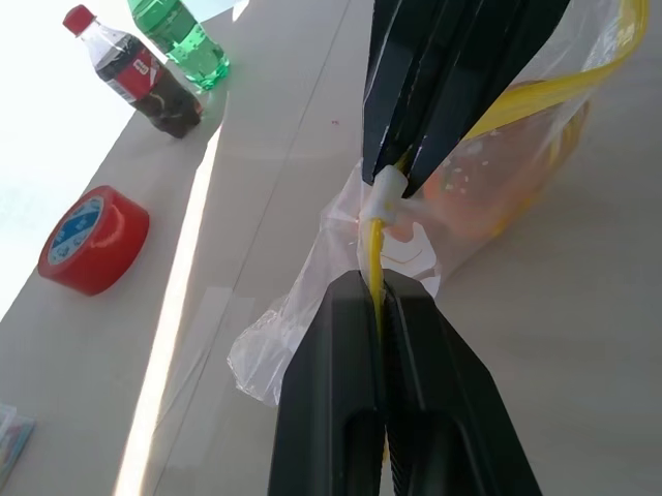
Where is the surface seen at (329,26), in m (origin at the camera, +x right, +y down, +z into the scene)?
(0.001, -0.248, 0.448)

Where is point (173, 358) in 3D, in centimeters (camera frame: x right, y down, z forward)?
(-11.8, 8.2, 31.1)

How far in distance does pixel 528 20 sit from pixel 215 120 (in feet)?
1.528

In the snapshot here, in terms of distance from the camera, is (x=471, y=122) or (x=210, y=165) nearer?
(x=471, y=122)

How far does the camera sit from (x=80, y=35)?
414mm

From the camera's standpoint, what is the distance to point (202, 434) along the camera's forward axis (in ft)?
0.846

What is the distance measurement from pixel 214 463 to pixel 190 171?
31.6 centimetres

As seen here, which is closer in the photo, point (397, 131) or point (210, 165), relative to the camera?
point (397, 131)

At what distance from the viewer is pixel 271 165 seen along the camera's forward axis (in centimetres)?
37.1

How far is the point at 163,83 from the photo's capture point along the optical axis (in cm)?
46.4

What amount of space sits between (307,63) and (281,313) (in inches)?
14.38

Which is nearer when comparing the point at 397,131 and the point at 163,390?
the point at 397,131

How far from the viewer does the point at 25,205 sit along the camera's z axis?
734 millimetres

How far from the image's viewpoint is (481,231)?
0.204 meters

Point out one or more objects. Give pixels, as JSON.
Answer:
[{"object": "clear plastic bag", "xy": [485, 175]}]

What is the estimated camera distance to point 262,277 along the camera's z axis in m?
0.303

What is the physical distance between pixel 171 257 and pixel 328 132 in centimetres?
18.7

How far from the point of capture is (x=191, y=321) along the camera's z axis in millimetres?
321
